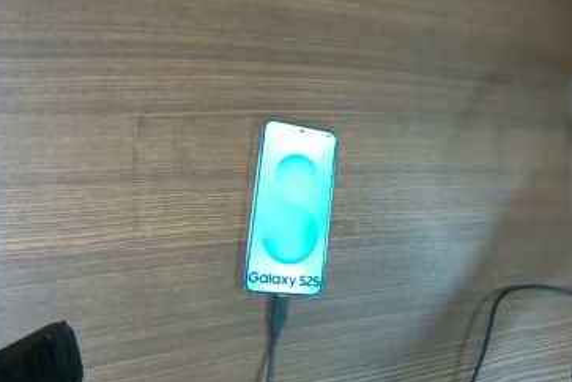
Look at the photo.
> Relative to my gripper, is the phone on the left or the right?
Left.
> How far forward along the gripper's axis does the phone sit relative to the gripper's fingertips?
32.0 cm.
